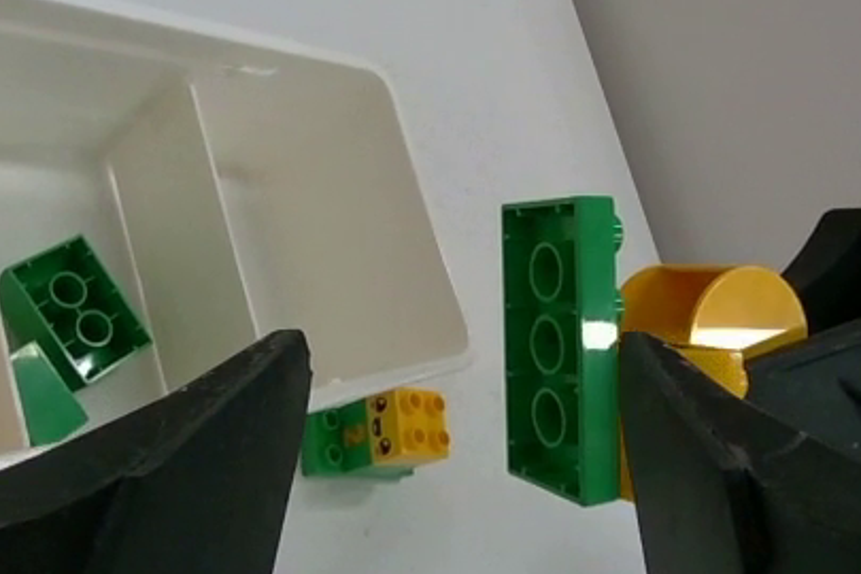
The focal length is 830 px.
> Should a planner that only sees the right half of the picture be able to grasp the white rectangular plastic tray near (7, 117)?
no
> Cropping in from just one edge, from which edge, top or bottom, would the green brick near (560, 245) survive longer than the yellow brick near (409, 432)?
bottom
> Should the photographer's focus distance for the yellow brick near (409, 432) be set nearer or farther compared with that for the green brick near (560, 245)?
farther
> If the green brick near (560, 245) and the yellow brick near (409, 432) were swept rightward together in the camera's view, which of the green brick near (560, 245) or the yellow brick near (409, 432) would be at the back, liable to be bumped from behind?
the yellow brick
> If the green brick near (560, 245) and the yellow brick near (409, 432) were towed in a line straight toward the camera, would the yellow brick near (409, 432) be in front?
no
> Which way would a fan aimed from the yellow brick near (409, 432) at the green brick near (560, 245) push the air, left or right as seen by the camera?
right
